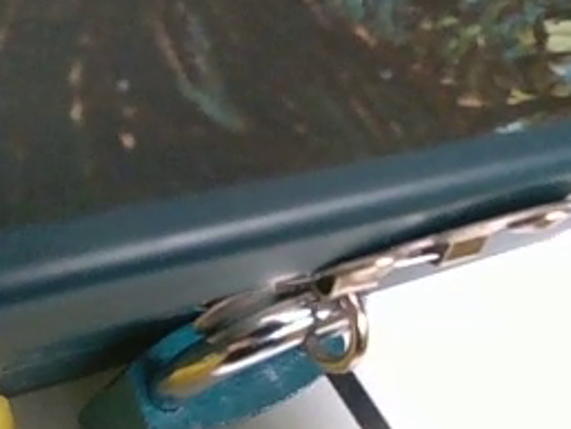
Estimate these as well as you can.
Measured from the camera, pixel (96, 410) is 104 millimetres away.
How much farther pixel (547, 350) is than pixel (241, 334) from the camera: 58 millimetres.
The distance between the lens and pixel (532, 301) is 147 millimetres.
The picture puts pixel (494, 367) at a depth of 139 millimetres.
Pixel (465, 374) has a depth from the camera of 136 millimetres.
